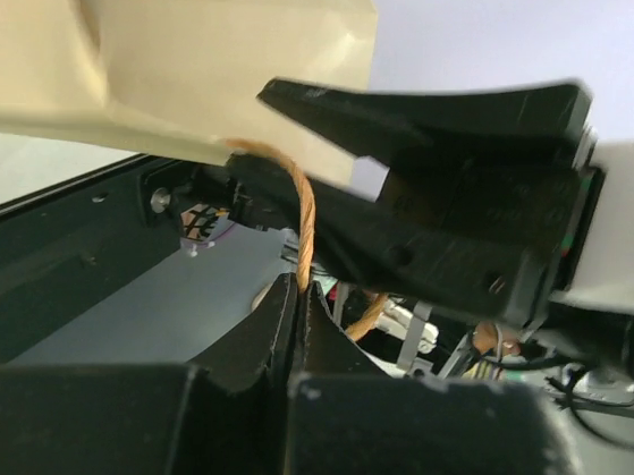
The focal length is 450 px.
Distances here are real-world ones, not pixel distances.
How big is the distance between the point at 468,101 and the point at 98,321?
47.3 centimetres

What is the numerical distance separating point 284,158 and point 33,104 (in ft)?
0.275

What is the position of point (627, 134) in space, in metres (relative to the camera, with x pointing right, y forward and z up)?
(0.425, 0.605, 0.141)

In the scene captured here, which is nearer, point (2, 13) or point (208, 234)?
point (2, 13)

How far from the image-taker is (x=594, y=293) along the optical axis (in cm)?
14.5

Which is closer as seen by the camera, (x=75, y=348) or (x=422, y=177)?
(x=422, y=177)

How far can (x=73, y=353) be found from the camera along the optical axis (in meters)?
0.478

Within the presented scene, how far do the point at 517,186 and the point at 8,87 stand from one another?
0.567 feet

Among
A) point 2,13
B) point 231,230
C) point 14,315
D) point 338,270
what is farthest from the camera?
point 231,230

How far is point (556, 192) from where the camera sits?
0.500ft

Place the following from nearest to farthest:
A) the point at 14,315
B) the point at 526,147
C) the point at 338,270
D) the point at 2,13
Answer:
the point at 2,13 < the point at 526,147 < the point at 338,270 < the point at 14,315

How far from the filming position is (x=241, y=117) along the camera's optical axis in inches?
10.29

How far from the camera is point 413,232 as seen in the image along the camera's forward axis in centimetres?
16.0

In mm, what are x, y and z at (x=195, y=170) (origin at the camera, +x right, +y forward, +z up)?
(-149, 546, 82)

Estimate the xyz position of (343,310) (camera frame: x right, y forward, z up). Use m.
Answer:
(0.090, 1.547, -0.250)

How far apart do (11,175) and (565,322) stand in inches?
16.18

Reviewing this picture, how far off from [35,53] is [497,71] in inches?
25.58

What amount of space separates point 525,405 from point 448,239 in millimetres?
128

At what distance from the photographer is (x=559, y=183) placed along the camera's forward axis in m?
0.153

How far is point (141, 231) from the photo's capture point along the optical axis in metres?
0.521

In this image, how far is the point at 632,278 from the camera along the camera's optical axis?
5.39 inches

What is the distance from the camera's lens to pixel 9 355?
16.01 inches

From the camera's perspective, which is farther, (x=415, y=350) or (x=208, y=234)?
(x=415, y=350)
